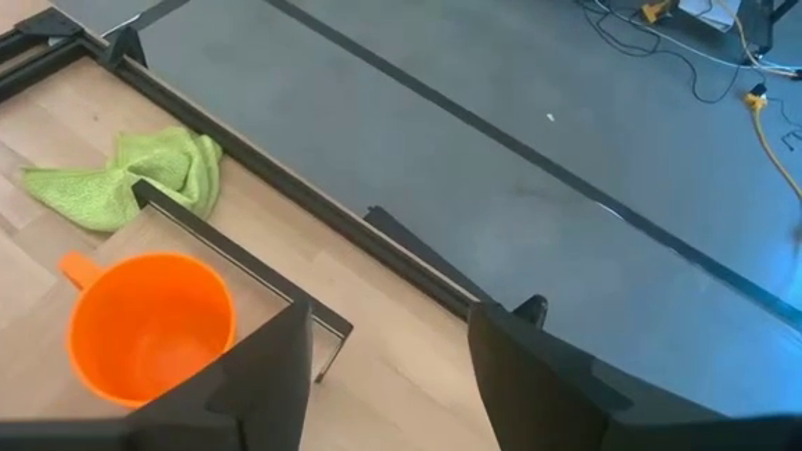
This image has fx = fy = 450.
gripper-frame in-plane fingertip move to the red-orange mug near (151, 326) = Left 14.6 centimeters, down 9.7 centimeters
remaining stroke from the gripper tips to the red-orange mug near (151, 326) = 16.6 centimeters
